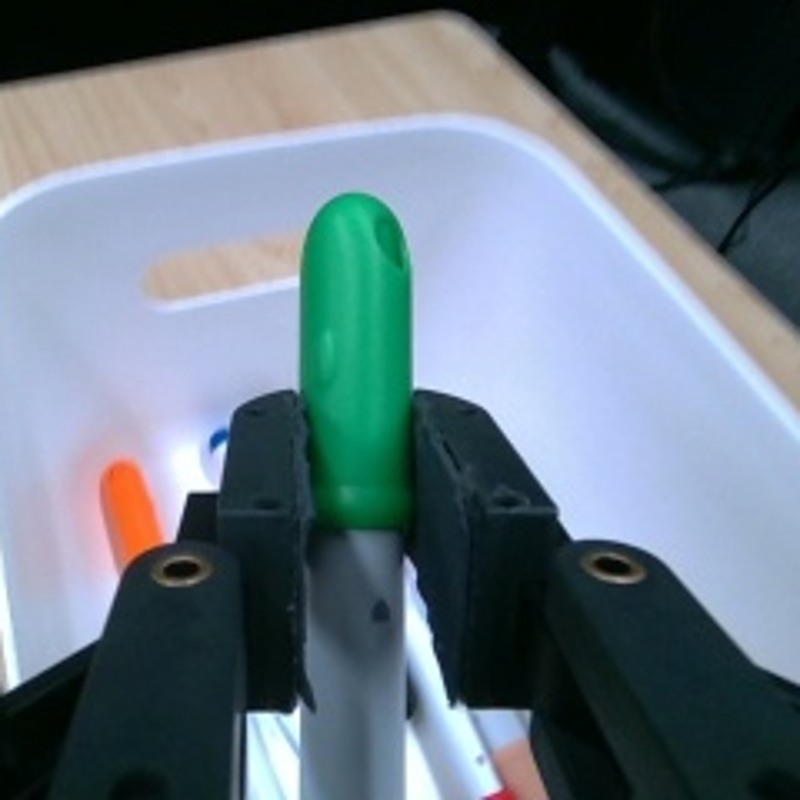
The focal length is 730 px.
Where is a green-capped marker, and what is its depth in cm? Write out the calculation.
Location: (358, 361)
Edge pixels: (301, 361), (411, 361)
Size in the image = 411 − 301 = 110 px
Actual size ≈ 1.6 cm
Distance from the camera = focal length × actual size / size in the image = 730 × 1.6 / 110 = 10.6 cm
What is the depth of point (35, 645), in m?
0.14
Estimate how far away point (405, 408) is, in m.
0.10
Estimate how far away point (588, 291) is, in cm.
22.9
